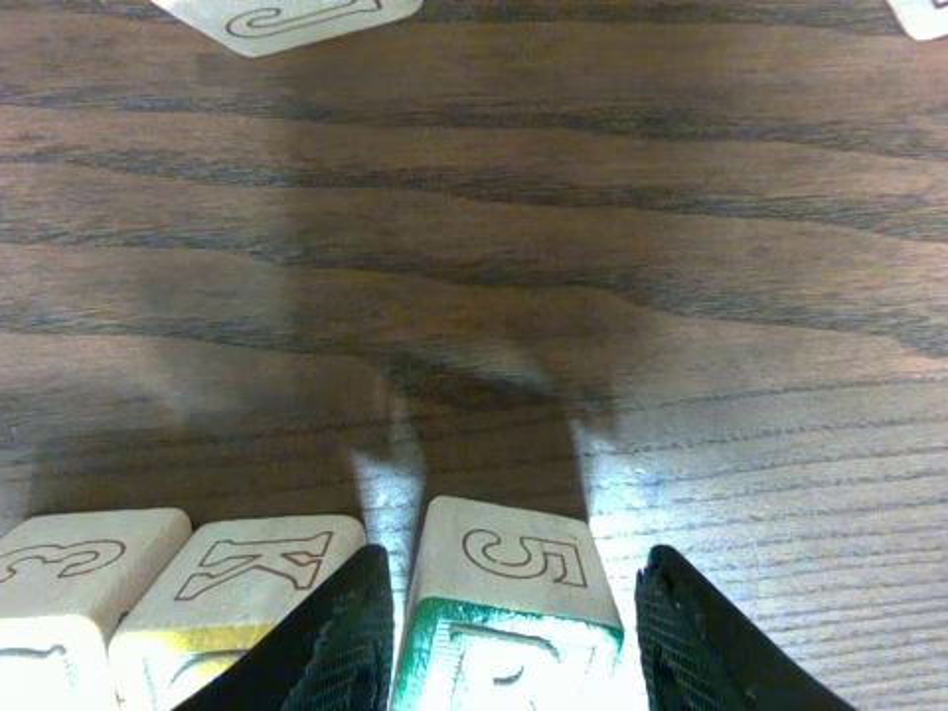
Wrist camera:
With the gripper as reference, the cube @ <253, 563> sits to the left.
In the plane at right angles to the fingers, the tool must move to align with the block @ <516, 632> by 0.002 m to the right and 0.002 m down.
